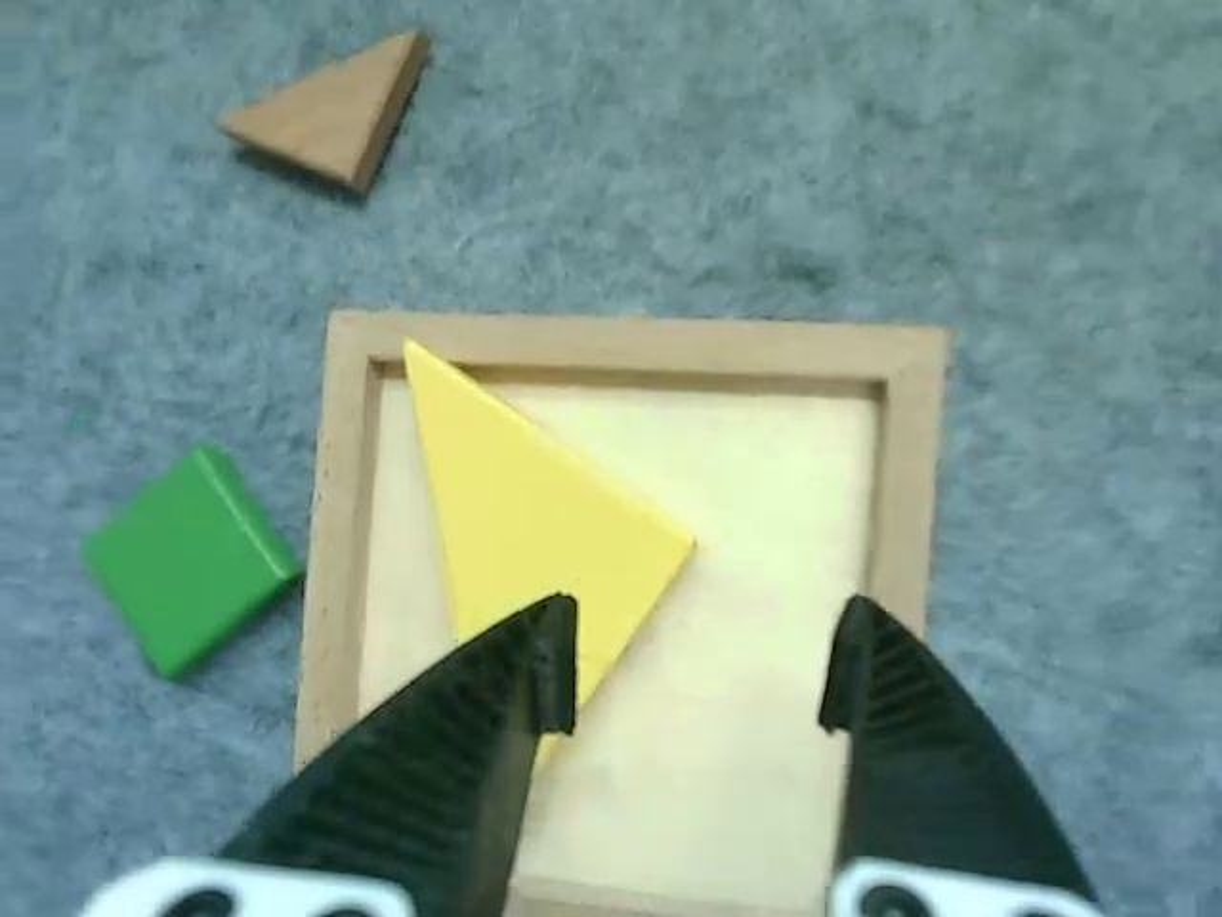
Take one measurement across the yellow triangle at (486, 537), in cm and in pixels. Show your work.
Actual span ≈ 3.6 cm
Edges: (449, 591), (554, 439)
Apparent span = √((554 - 449)² + (591 - 439)²) = 185 px
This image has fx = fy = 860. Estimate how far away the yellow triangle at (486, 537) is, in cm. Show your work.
Distance = focal length · actual span / apparent span = 860 · 3.6 / 185 = 16.7 cm
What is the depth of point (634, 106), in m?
0.17
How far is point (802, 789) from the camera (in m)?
0.16
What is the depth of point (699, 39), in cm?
17.3
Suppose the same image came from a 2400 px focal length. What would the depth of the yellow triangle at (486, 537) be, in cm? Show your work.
Distance = focal length · actual span / apparent span = 2400 · 3.6 / 185 = 46.7 cm
